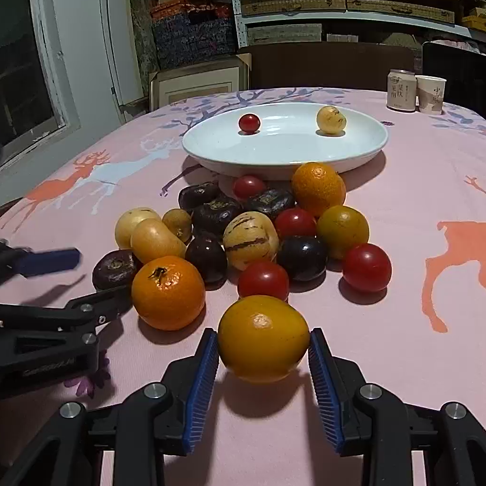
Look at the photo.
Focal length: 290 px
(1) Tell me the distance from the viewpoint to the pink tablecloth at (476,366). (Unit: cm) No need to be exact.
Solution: It's about 13 cm away.
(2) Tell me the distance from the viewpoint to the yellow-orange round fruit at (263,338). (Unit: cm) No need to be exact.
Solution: It's about 11 cm away.
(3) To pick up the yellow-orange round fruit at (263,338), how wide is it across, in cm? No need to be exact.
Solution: About 4 cm, judging by the image.
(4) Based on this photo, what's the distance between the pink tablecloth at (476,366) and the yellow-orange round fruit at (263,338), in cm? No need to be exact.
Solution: Best guess: 13 cm.
